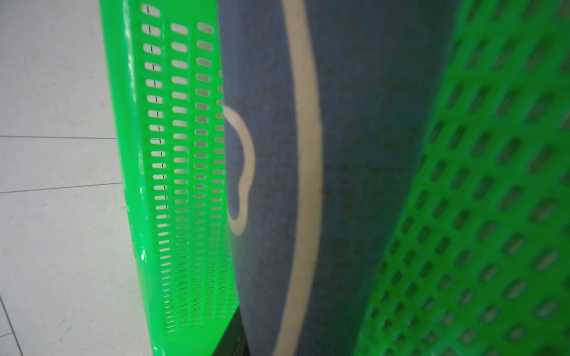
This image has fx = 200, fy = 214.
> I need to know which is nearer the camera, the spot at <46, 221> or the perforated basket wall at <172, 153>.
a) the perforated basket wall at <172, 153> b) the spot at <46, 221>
a) the perforated basket wall at <172, 153>
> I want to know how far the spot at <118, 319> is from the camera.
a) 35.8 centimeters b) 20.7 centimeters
b) 20.7 centimeters
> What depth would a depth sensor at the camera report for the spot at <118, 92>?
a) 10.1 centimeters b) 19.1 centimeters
a) 10.1 centimeters
